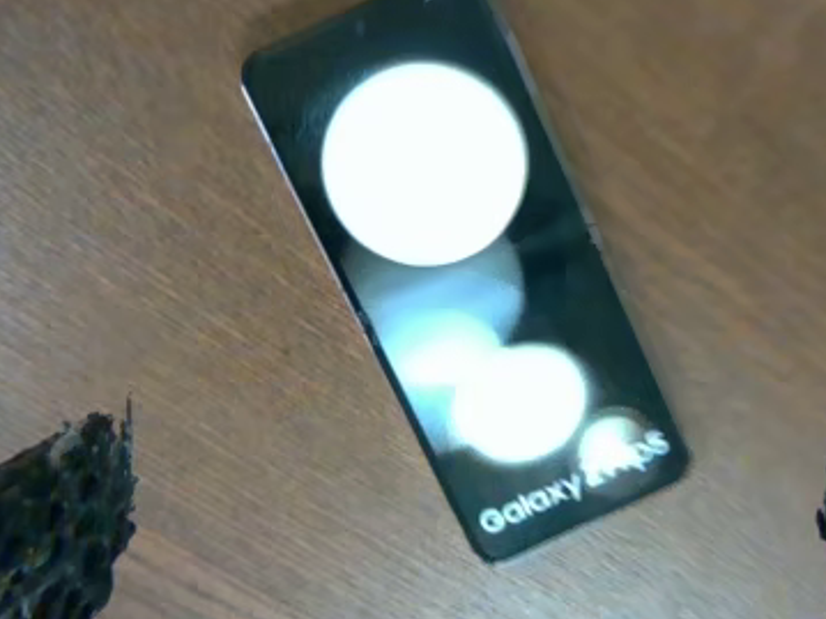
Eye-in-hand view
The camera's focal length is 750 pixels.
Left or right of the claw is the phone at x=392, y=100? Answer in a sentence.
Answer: Relative to the gripper, the phone at x=392, y=100 is on the left.
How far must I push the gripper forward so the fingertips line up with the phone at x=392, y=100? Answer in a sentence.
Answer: The phone at x=392, y=100 lies ahead of the gripper tips, along the gripper axis, by 12.6 centimeters.
